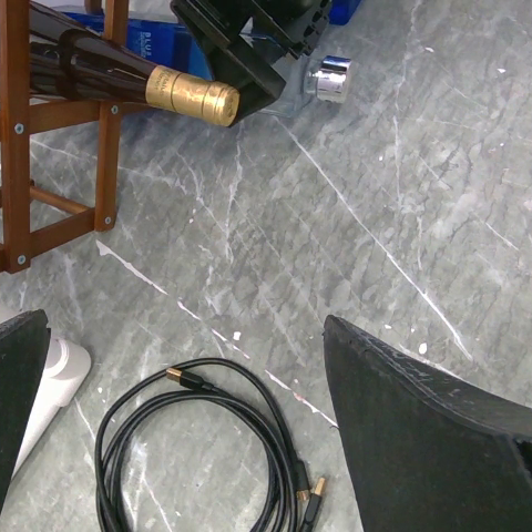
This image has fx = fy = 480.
From the camera's view, to catch the bottle near (82, 67) before it topples sideways into the gold cap near (180, 93), put the support on its right or left side?
a. left b. right
-> b. right
If this photo were rotated a quarter turn clockwise, would the bottle near (82, 67) end up above or below the gold cap near (180, 93)?
a. above b. below
-> a. above
